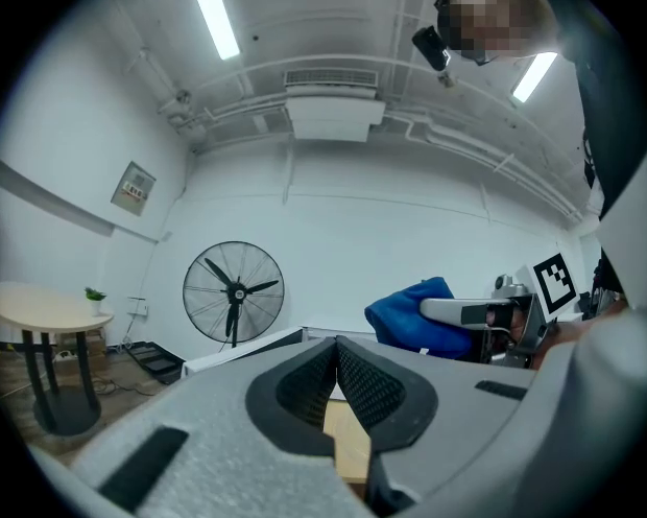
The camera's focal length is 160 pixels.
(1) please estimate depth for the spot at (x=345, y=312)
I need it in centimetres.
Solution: approx. 136.0 cm
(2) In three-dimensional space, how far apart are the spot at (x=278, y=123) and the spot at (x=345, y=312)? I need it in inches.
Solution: approx. 103.0 in
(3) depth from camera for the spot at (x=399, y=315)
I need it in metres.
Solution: approx. 0.168 m
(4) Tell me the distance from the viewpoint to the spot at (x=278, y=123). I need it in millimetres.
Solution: approx. 1816 mm
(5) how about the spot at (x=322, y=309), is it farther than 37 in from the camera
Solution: yes
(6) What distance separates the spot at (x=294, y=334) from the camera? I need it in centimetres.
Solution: approx. 40.9 cm
